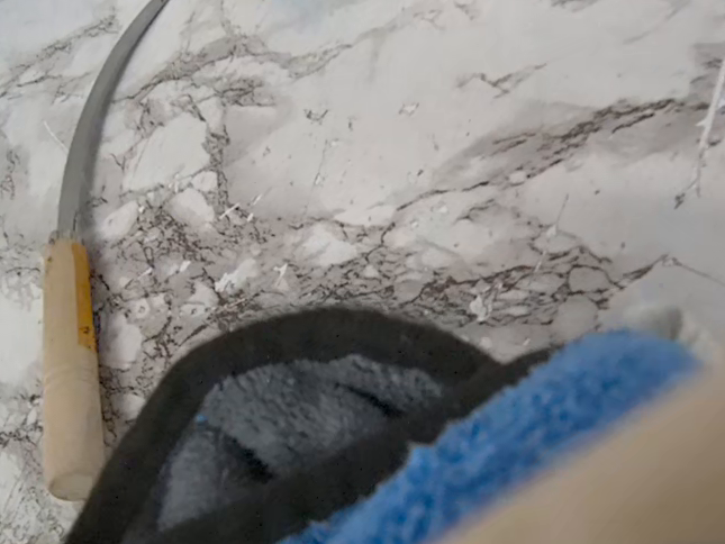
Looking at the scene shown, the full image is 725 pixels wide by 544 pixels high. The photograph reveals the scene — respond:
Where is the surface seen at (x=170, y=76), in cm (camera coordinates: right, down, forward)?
(-10.1, -9.1, 41.6)

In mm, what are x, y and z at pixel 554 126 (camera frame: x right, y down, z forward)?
(66, -44, 274)

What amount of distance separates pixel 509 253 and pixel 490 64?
79mm

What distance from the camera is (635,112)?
10.23 inches

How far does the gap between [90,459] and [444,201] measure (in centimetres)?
16.9

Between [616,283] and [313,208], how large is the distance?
0.130 metres

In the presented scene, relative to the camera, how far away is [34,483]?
0.329m

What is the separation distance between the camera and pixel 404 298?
10.66 inches

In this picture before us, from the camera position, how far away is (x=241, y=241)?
330 mm

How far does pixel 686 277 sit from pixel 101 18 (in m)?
0.388

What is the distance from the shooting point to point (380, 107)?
0.323m

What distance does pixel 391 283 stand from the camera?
0.277 metres

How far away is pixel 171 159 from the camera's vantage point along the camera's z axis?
38.4 centimetres

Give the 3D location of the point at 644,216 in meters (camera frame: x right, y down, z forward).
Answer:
(0.086, -0.014, 0.241)

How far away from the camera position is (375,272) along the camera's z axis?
0.284 metres

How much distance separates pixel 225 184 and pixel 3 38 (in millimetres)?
289

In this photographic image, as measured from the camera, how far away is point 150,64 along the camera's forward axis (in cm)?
43.2
